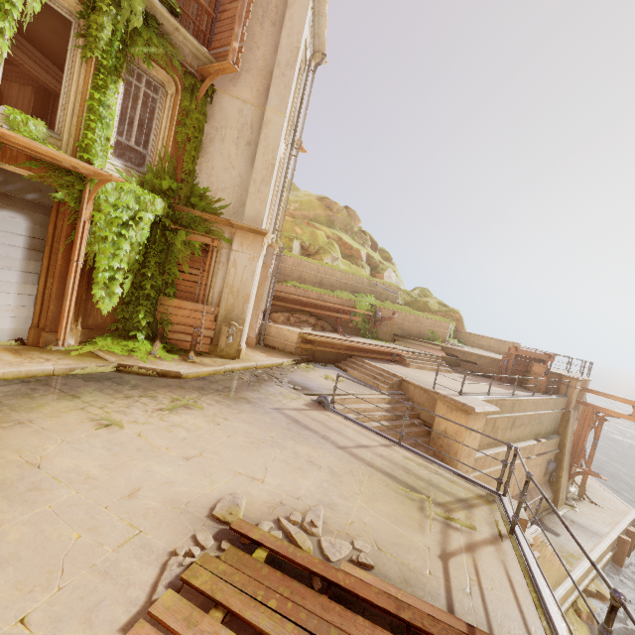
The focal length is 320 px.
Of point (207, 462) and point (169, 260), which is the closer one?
point (207, 462)

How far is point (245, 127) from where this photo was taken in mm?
10461

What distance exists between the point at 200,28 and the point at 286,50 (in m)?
2.66

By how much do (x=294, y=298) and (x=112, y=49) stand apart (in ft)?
36.1

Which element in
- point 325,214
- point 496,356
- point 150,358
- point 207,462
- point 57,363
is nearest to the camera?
point 207,462

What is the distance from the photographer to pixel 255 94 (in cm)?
1044

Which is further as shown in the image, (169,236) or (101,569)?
(169,236)

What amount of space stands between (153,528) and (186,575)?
0.84 metres

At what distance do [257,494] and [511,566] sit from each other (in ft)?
11.5

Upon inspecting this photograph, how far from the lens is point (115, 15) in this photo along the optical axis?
7.47 m

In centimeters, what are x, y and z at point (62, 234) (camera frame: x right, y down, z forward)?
(-626, -203, 778)

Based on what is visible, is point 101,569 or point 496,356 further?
point 496,356

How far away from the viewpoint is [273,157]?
10.7m

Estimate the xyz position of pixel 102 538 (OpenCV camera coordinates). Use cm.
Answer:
(-221, 227, 326)

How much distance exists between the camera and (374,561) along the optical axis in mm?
3768

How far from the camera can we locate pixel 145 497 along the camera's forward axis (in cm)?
395

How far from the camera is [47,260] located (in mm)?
7727

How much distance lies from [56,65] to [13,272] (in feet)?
27.9

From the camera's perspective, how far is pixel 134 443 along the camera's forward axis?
5039 millimetres

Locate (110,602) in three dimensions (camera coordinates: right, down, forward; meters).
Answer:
(-1.75, 2.41, 2.68)

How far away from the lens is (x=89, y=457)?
4445 mm

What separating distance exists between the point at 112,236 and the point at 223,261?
3187 mm

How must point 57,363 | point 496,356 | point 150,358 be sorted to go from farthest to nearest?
point 496,356
point 150,358
point 57,363
